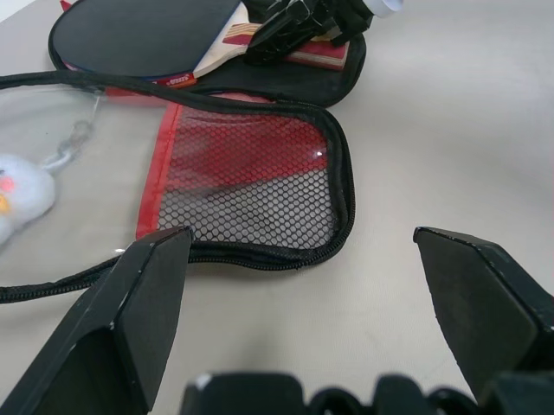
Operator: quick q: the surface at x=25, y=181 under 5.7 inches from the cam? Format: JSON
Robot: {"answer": false}
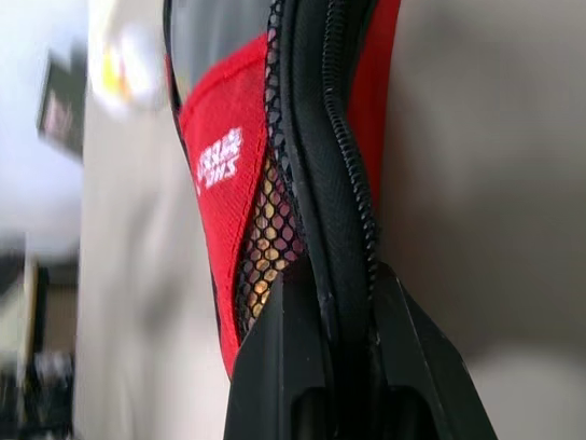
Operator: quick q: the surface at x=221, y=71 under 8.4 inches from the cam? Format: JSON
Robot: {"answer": true}
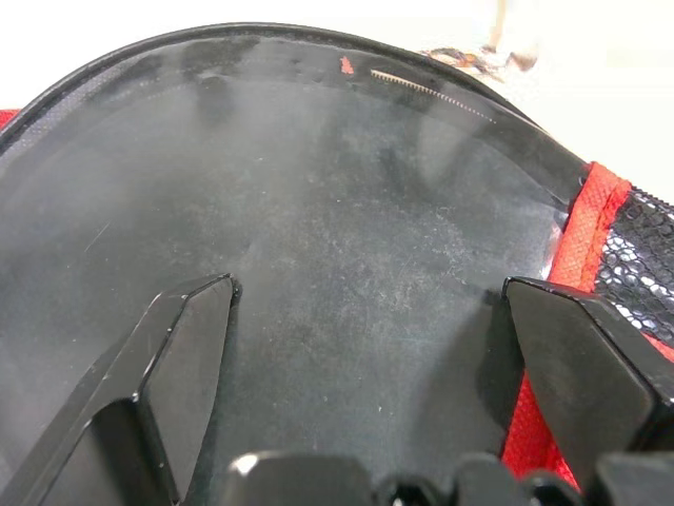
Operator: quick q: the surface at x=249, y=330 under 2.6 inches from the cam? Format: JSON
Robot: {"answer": false}
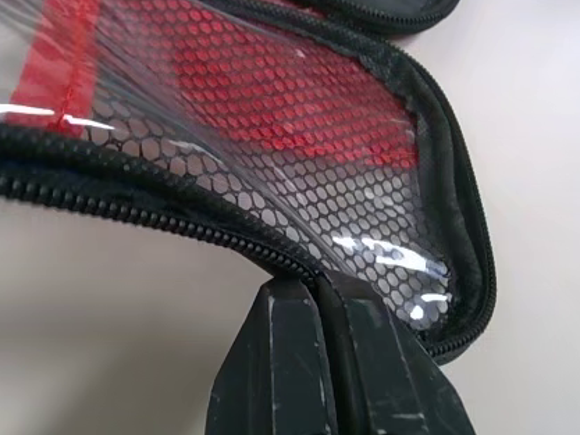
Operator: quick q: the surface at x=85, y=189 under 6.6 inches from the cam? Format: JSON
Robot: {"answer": true}
